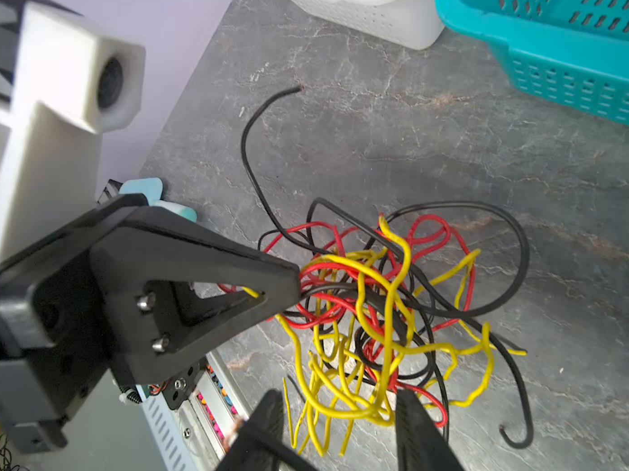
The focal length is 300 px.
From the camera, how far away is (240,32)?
1.543ft

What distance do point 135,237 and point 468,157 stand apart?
0.241 m

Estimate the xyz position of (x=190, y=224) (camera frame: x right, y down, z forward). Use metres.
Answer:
(-0.059, -0.005, 0.152)

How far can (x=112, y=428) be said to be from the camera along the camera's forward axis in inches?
17.34

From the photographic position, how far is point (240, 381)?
0.335 meters

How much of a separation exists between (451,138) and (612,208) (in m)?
0.123

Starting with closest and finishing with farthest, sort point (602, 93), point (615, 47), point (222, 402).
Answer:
point (615, 47) → point (602, 93) → point (222, 402)

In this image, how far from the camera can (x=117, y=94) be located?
117mm

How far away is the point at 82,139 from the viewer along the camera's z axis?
12.4 cm

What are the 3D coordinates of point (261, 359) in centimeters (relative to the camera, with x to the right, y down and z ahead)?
(-5.3, 12.1, 32.5)

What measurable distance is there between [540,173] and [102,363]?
286 mm

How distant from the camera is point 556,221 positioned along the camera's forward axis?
203 mm

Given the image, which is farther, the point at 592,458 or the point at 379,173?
the point at 379,173

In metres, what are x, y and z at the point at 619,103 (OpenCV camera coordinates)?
(0.182, -0.074, 0.165)

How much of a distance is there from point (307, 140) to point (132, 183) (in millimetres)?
331

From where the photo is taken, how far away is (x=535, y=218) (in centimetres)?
21.0

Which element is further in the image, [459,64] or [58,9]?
[459,64]

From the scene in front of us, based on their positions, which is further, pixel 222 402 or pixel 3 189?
pixel 222 402

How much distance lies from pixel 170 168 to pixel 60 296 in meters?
0.434

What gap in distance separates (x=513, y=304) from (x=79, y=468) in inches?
23.61

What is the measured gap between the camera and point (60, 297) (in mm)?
107

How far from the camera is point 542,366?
0.193 m

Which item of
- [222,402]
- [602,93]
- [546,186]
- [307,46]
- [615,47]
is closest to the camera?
[615,47]
